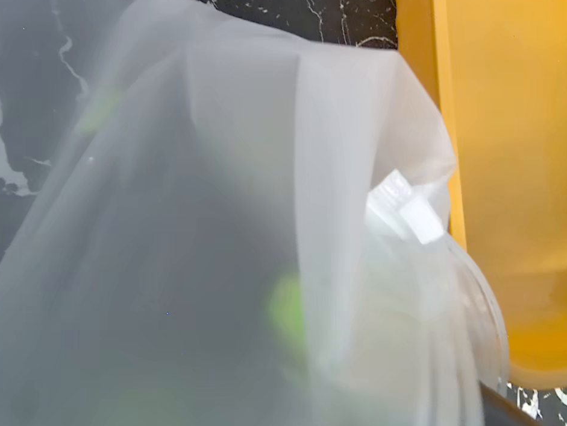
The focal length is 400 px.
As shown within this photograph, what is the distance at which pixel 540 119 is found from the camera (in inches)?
11.25

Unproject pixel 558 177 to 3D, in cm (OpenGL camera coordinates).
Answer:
(21.7, 2.6, -28.3)

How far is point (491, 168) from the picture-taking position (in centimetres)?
26.8

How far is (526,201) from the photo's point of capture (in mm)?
272

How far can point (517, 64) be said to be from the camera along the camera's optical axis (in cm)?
28.7

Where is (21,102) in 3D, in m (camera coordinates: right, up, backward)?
(-0.117, 0.049, -0.208)

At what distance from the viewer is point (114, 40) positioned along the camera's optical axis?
0.219 meters

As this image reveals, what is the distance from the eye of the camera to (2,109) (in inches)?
8.11

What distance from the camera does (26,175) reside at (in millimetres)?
205

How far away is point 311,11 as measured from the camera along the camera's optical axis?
254 millimetres

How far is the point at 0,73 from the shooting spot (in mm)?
208
